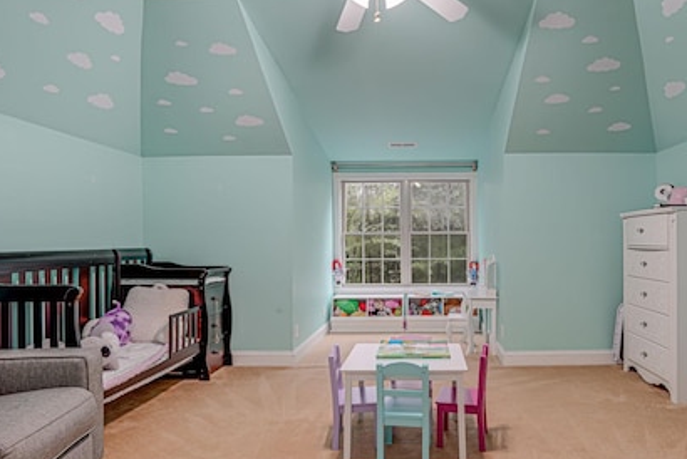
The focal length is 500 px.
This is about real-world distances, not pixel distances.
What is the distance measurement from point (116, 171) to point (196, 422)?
7.52 ft

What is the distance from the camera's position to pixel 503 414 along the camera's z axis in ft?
10.4

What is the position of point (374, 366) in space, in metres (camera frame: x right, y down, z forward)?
(0.18, 0.75, 2.71)

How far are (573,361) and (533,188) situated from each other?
5.32 ft

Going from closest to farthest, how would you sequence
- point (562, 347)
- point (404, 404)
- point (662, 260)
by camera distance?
point (404, 404), point (662, 260), point (562, 347)

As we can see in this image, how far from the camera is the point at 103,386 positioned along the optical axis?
9.41 feet

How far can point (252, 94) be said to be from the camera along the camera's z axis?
4239 mm

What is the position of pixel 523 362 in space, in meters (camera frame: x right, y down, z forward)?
(1.65, 1.21, 4.29)

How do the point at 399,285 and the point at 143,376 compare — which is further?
the point at 399,285

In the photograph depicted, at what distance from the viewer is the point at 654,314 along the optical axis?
344 centimetres

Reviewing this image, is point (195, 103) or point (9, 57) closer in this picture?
point (9, 57)

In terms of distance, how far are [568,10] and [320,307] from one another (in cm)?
403

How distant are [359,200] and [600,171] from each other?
3.23m

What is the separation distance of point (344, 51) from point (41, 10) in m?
1.96

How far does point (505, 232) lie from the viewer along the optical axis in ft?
14.5

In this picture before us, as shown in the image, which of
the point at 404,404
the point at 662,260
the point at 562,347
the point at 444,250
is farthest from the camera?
the point at 444,250

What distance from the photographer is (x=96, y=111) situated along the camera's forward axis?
13.3ft

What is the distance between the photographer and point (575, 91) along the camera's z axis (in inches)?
150

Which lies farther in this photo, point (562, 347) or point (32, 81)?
point (562, 347)

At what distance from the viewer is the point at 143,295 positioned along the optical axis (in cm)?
420

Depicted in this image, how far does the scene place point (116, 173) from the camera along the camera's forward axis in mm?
4535

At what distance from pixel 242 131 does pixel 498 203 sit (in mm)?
2437

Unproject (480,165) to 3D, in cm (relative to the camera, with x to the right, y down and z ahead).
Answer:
(174, -81, 609)
